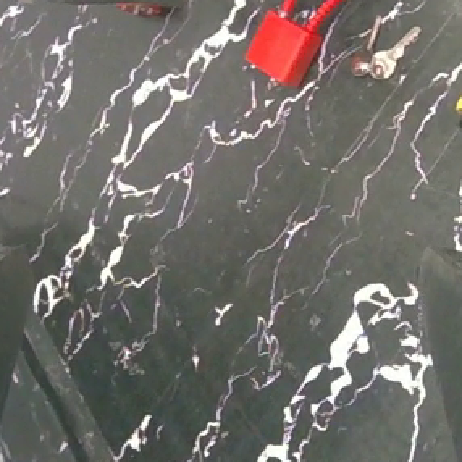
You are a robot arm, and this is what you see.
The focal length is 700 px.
Wiping the photo from its right edge toward its left edge, which gets reached sooner, the red block at pixel (281, 50) or the key at pixel (386, 58)? the key
Want the key at pixel (386, 58) farther from the image centre? Push it from which side, right or left? left
